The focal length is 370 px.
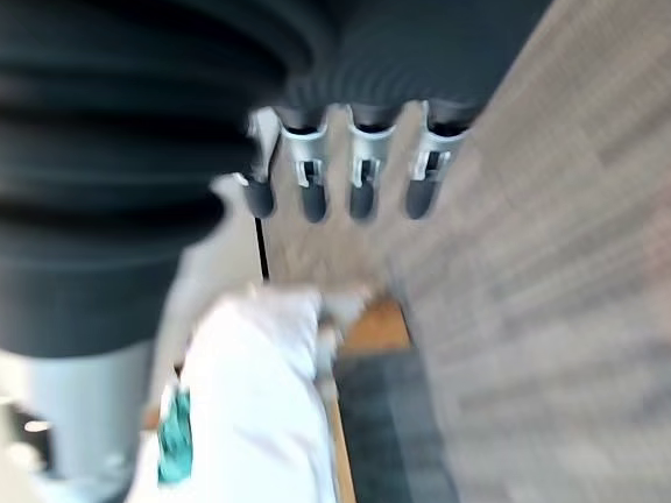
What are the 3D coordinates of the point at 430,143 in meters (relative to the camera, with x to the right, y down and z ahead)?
(0.030, -0.034, 0.120)

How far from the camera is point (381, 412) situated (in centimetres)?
109.6

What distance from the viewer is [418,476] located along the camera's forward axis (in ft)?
3.121

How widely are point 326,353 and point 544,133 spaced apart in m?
0.591

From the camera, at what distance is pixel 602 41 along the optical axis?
1.992 feet

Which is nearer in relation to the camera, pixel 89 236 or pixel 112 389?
pixel 89 236

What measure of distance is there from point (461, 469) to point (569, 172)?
0.670 meters

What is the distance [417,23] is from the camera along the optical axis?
6.8 cm

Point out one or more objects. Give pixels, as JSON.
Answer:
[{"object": "teal garment", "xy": [176, 440]}]

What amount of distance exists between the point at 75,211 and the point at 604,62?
772 mm

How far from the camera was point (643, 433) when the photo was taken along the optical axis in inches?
21.33

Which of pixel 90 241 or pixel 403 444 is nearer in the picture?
pixel 90 241

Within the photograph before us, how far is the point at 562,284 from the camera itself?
0.654 m

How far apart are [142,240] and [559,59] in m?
0.807

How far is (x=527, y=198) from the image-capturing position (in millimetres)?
716

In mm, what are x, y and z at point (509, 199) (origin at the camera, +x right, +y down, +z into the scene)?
(345, -102, 747)

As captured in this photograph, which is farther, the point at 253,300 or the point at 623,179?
the point at 253,300

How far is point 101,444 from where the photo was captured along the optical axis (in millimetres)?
135
